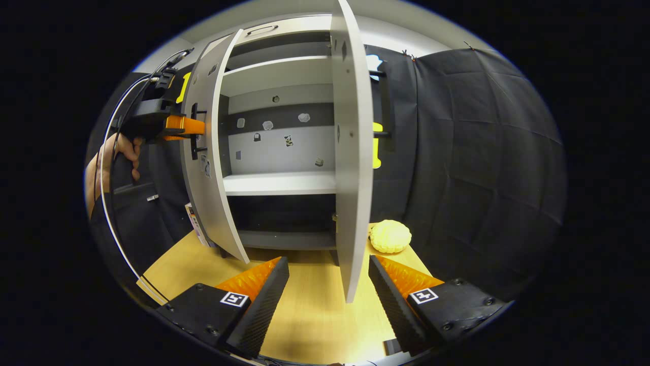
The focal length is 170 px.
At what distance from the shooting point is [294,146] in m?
0.64

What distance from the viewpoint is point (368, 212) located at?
0.17 meters

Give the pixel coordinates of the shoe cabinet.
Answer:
(279, 183)

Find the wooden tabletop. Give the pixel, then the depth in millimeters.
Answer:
(315, 309), 315 millimeters

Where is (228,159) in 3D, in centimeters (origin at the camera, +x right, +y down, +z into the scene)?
(-43.2, -13.7, 62.0)

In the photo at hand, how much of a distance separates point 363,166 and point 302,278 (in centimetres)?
47.0

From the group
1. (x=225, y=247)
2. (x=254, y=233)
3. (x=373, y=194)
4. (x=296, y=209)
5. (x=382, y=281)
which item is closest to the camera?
(x=382, y=281)

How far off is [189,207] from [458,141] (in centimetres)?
133.2

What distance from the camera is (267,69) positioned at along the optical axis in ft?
1.23

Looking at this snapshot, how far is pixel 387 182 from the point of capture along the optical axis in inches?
35.86

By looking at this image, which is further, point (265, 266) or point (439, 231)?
point (439, 231)

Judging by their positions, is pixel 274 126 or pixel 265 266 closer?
pixel 265 266

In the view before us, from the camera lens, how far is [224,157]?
58.6 centimetres

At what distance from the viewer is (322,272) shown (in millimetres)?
473

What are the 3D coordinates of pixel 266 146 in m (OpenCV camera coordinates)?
(-0.250, -0.191, 0.628)

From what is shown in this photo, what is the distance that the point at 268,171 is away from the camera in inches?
25.98

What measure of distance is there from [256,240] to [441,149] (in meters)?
1.05

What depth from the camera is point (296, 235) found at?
52.1 centimetres

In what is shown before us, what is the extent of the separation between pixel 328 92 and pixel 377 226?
2.183 feet
